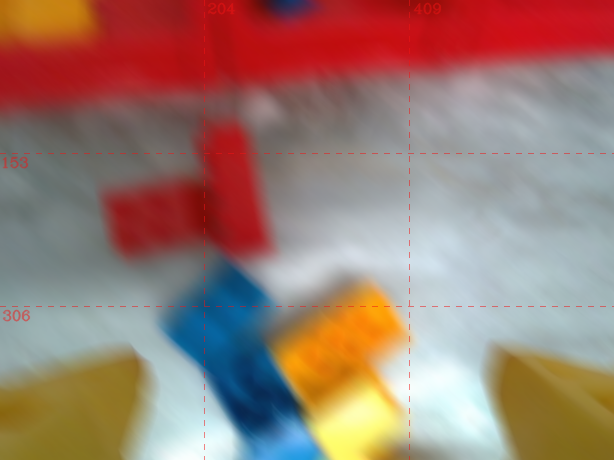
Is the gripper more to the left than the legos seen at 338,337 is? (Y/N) Y
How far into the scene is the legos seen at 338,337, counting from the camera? 19 cm
